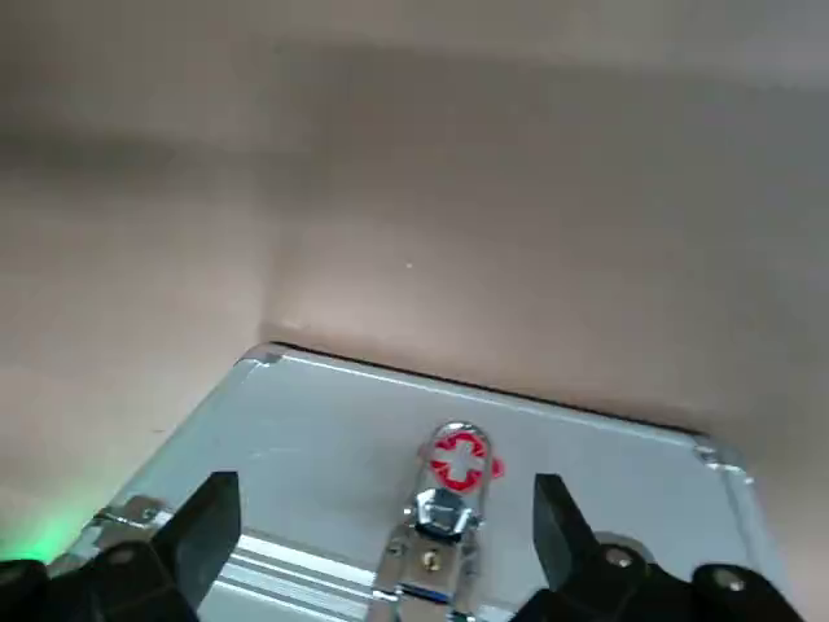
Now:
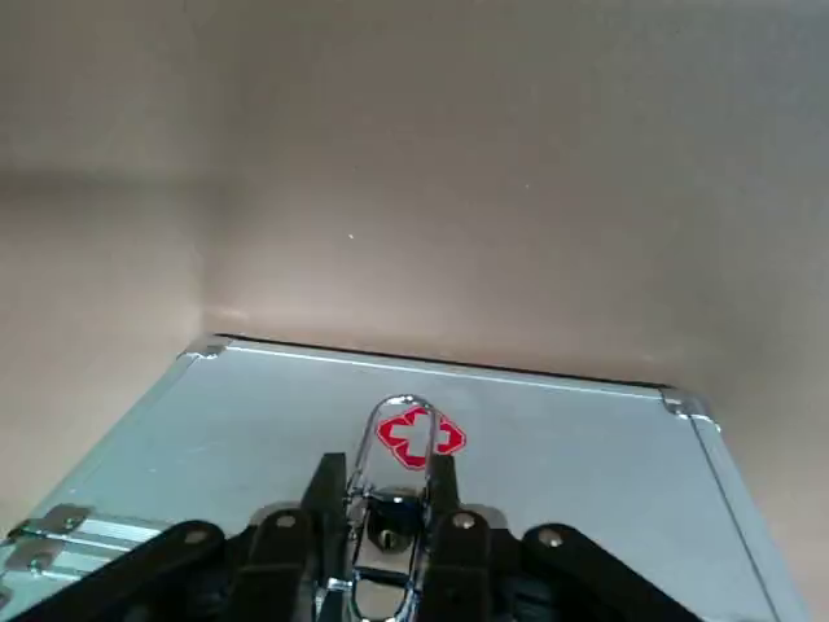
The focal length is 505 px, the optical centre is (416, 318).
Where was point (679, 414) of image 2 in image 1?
[710, 462]
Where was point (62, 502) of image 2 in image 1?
[138, 492]
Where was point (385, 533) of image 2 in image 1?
[429, 554]
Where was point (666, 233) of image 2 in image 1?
[715, 291]
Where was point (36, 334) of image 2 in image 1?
[107, 324]
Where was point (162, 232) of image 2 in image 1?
[234, 245]
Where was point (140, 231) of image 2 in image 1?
[214, 241]
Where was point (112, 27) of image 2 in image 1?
[213, 61]
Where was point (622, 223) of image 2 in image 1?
[673, 278]
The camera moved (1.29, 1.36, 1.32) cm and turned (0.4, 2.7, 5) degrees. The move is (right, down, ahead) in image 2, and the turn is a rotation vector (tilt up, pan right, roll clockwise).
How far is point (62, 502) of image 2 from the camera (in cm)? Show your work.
Match in image 1: (138, 492)
Lens distortion: small
With the camera's turn undone = (138, 492) rotated by (-0.4, -2.7, -5) degrees = (122, 526)
Disparity in x = 122 - 62 = 60 px
Pixels from centre = 122 - 416 = -294 px
Depth = (focal length · move right - pixels from centre · move ahead) / disparity = (505 · 1.29 - (-294) · 1.32) / 60 = (651.45 - (-388.08)) / 60 = 1039.53 / 60 = 17.3 cm
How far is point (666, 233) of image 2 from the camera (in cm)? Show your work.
Match in image 1: (715, 291)
Lens distortion: small
With the camera's turn undone = (715, 291) rotated by (-0.4, -2.7, -5) degrees = (680, 271)
Disparity in y = 271 - 233 = 38 px
Pixels from centre = 271 - 318 = -47 px
Depth = (focal length · move down - pixels from centre · move ahead) / disparity = (505 · 1.36 - (-47) · 1.32) / 38 = (686.8 - (-62.04)) / 38 = 748.84 / 38 = 19.7 cm
